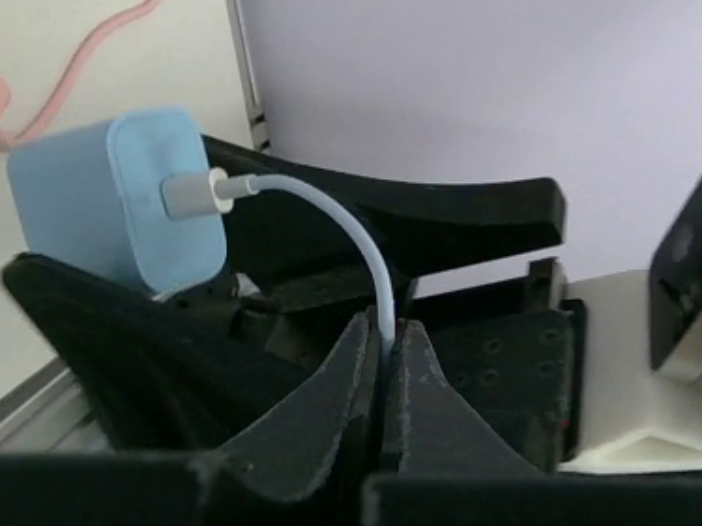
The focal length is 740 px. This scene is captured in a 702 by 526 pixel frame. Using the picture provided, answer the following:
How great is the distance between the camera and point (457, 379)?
0.19 metres

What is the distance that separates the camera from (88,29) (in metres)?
0.54

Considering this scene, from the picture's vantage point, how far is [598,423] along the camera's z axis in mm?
171

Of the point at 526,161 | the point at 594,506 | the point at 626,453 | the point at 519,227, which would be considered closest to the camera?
the point at 594,506

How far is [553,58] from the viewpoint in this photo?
0.71m

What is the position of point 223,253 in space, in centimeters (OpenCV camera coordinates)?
(-3.2, -0.2, 19.2)

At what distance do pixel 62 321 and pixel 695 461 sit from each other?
149 millimetres

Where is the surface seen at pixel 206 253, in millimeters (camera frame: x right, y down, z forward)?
(-35, -2, 186)

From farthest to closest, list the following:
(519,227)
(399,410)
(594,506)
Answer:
(519,227)
(399,410)
(594,506)

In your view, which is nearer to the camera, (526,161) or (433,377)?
(433,377)

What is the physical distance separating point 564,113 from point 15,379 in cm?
54.2

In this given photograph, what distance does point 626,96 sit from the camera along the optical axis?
699 mm

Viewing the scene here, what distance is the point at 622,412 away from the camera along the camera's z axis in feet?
0.56

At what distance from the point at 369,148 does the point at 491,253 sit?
63.4 centimetres

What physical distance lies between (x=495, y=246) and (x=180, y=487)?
17.0 cm

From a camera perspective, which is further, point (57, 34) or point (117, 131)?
point (57, 34)

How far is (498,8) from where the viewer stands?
2.318 ft

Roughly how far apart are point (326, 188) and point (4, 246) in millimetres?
341

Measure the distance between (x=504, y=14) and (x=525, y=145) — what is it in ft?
0.45

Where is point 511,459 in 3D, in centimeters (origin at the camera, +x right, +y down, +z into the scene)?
(1.8, 2.2, 8.0)

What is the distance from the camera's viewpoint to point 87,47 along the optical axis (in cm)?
53.5

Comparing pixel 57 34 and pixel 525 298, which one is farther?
pixel 57 34

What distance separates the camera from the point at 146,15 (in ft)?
1.98
